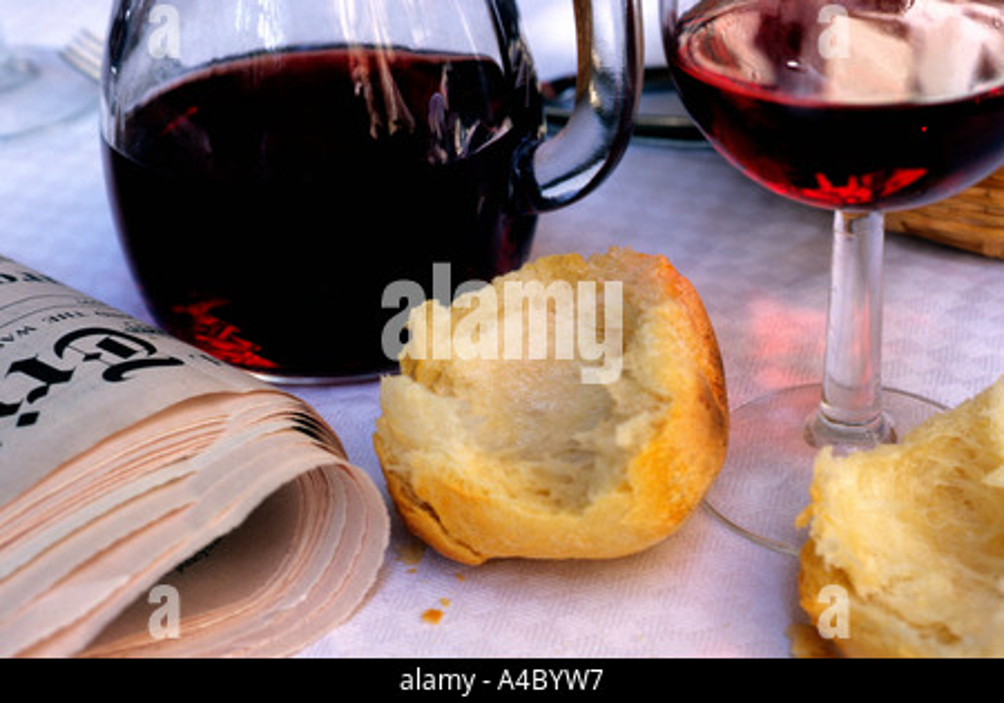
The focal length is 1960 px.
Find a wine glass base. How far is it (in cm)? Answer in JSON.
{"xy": [786, 463], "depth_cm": 49.7}
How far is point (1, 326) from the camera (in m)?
0.477
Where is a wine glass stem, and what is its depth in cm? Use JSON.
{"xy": [855, 338], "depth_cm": 49.2}
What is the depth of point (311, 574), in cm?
44.9
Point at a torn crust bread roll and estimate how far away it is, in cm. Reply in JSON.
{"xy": [558, 416], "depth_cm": 47.0}
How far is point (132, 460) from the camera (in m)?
0.435
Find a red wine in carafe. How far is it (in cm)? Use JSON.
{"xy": [317, 199], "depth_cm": 49.8}
